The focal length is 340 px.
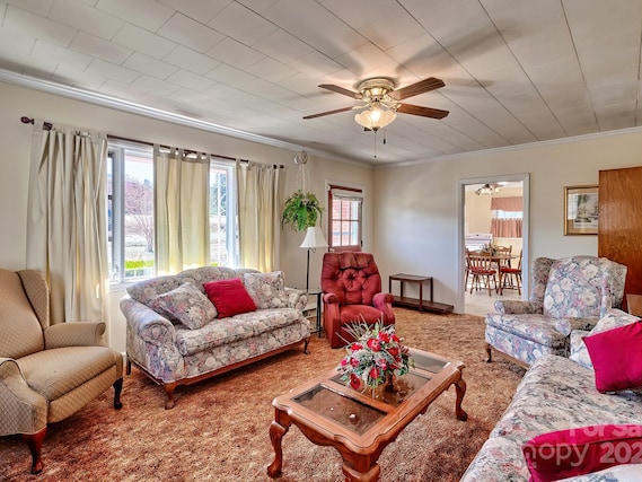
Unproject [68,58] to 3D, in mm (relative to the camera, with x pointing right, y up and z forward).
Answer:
(-1759, 1273, 2380)

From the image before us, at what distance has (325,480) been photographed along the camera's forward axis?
178cm

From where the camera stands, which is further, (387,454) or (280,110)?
(280,110)

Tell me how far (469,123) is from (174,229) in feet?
11.1

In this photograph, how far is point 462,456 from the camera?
1951mm

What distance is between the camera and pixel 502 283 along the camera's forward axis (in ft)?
24.3

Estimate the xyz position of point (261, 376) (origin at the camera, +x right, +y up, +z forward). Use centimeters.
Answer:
(-53, -121, 304)

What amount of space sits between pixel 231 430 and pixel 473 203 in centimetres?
941

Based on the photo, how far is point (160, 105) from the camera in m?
3.27

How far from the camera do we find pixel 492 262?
7.73 meters

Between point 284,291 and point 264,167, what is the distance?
1.67 meters

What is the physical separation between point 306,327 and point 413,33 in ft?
8.98

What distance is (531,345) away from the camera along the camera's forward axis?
2813 millimetres

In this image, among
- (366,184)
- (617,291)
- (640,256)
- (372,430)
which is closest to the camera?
(372,430)

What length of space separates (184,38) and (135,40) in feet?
1.04

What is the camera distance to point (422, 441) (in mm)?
2081

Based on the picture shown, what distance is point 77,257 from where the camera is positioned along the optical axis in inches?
117

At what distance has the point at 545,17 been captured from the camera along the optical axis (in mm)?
1832

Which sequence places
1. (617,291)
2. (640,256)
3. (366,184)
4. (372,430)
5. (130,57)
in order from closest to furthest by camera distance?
1. (372,430)
2. (130,57)
3. (617,291)
4. (640,256)
5. (366,184)

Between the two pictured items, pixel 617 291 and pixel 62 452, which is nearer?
pixel 62 452

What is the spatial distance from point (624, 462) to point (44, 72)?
152 inches

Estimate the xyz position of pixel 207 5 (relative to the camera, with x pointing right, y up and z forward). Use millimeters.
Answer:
(-596, 1235, 1780)

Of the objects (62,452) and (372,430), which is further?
(62,452)
